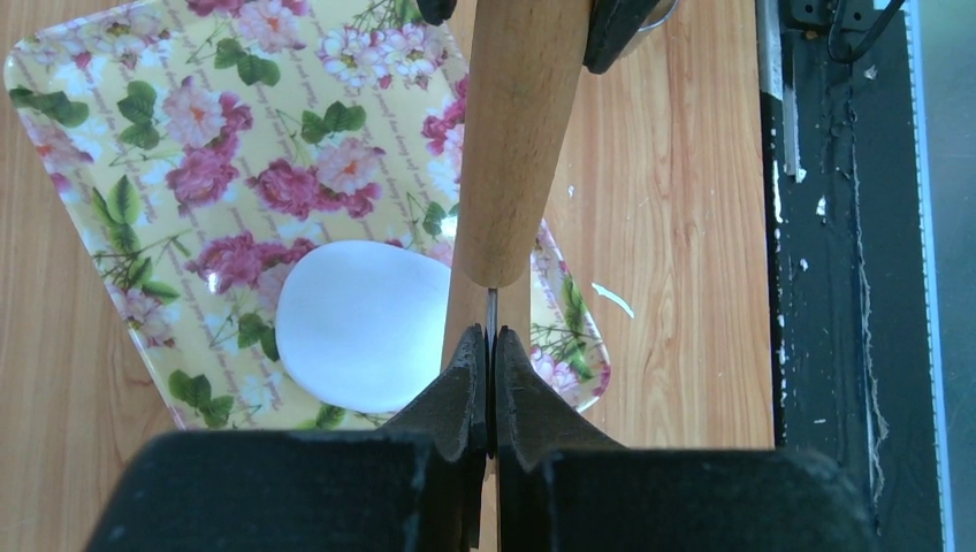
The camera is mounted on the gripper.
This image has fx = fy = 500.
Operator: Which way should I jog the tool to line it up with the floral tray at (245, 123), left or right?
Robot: Left.
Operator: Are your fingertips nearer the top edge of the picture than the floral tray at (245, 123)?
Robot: No.
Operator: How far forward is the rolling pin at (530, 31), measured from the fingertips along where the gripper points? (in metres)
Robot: 0.010 metres.
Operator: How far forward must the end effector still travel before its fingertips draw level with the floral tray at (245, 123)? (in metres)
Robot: 0.148 metres.
